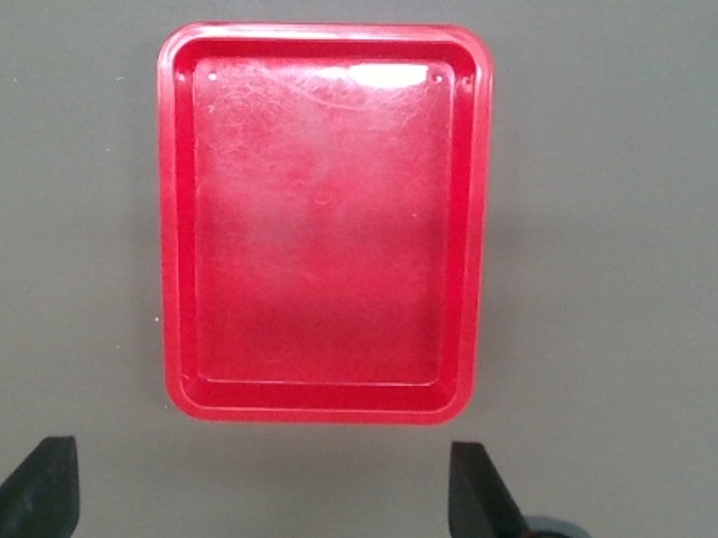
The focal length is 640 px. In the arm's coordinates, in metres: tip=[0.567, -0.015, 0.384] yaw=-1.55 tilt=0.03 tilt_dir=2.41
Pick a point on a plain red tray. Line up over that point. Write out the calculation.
Plain red tray: pixel (324, 223)
Where the gripper would land: (304, 231)
Gap right in the picture ≈ 0.018 m
Gap up in the picture ≈ 0.008 m
Picture right, in the arm's axes = (cos(yaw), sin(yaw)) = (cos(-1.55), sin(-1.55)) = (0.021, -1.000)
Picture up, in the arm's axes = (-sin(yaw), cos(yaw)) = (1.000, 0.021)
Move = gap right × picture right + gap up × picture up = 0.018 × (0.021, -1.000) + 0.008 × (1.000, 0.021) = (0.008, -0.018) m
New position = tip + move = (0.567, -0.015) + (0.008, -0.018) = (0.575, -0.033) m
Length of the move = √(0.008² + (-0.018)²) = 0.01970 m
Lined up before moving (within 0.02 m)? 0.01970 < 0.02, so yes
